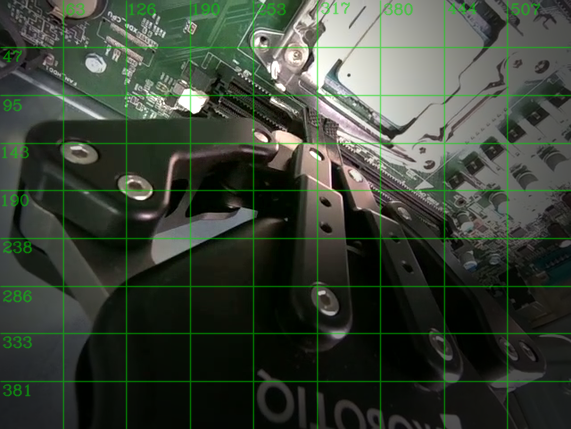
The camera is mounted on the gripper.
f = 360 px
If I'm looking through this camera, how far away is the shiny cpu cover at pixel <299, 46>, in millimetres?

132 millimeters.

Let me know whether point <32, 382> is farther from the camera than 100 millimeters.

Yes.

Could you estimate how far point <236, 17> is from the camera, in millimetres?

131 millimeters.

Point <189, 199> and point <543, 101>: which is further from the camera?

Point <543, 101>.

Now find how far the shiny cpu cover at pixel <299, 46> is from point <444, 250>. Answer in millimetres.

90 millimeters.

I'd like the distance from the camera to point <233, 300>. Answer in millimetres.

70 millimeters.

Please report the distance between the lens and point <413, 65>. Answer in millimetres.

133 millimeters.

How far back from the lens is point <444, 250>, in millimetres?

119 millimeters.

